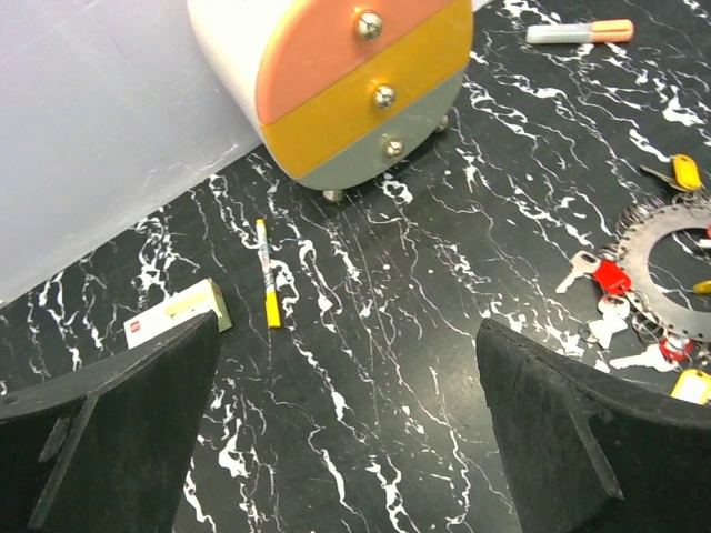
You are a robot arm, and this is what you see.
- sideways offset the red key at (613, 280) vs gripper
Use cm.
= right 25.6
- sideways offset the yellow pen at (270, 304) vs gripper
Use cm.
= left 8.7
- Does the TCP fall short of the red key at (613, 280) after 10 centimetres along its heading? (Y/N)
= Y
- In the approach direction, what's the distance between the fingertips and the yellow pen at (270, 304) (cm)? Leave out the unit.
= 20.5
